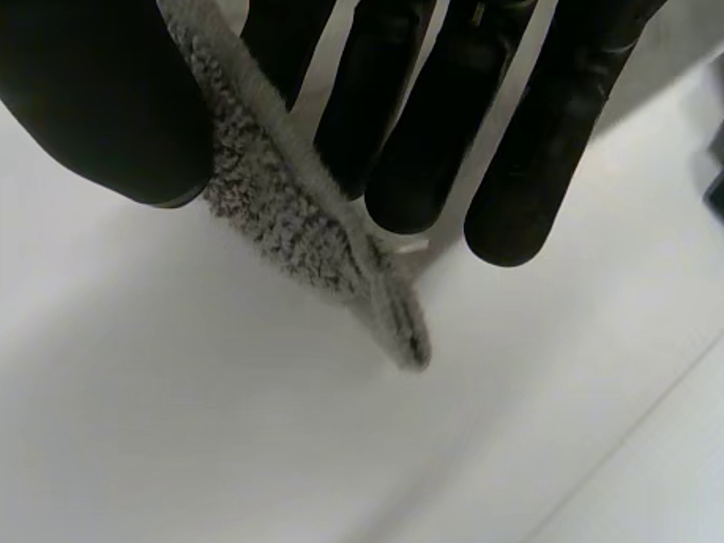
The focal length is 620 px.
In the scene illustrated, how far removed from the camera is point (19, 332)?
192 mm

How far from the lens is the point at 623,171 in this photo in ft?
0.950

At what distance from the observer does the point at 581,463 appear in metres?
0.246

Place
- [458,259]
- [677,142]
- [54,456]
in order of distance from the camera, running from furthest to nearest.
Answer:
1. [677,142]
2. [458,259]
3. [54,456]

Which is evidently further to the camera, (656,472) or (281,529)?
(656,472)

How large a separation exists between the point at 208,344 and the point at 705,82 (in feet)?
0.924

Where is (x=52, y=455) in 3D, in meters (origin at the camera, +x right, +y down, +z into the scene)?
(-0.097, 0.058, 0.189)

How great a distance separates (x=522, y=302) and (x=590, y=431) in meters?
0.056

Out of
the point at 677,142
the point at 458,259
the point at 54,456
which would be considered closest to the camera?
the point at 54,456

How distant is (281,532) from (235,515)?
1.6cm

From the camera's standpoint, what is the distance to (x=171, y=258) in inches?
8.35

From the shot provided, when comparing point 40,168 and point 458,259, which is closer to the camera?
point 40,168

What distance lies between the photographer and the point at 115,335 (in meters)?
0.202

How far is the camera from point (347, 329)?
227 mm

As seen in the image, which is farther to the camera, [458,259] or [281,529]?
[458,259]

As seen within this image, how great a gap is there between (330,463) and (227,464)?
35 millimetres

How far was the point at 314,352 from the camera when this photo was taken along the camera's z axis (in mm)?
222

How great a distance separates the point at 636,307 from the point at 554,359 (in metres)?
0.050

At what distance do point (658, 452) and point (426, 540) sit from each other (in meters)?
0.104

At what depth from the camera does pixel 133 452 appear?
0.198 meters

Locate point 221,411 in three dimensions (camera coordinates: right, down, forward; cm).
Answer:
(-4.8, 4.7, 20.9)

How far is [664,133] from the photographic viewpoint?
0.305 meters

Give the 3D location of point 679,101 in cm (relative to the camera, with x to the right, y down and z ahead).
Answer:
(15.6, -8.4, 31.4)
